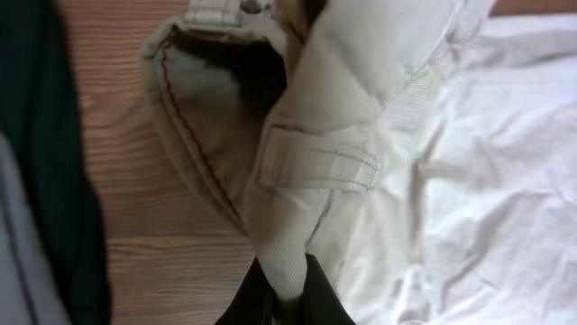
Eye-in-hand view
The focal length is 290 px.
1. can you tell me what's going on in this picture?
dark gripper tips at the bottom edge are at a bunched-up, pale piece of fabric over a brown wooden surface, with more white cloth on the right and dark fabric on the left.
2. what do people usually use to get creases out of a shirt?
an iron
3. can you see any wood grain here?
yes, there's a brown surface with wood grain showing.
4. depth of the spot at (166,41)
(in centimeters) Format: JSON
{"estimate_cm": 17.8}
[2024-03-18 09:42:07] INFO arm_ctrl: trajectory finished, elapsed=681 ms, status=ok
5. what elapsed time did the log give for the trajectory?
681 ms
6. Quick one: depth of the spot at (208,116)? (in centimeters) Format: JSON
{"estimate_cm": 19.9}
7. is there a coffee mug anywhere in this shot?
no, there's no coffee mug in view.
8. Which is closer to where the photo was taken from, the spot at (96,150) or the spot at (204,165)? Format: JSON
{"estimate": "spot at (204,165)"}
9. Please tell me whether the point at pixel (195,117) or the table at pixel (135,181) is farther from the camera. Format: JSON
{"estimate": "table"}
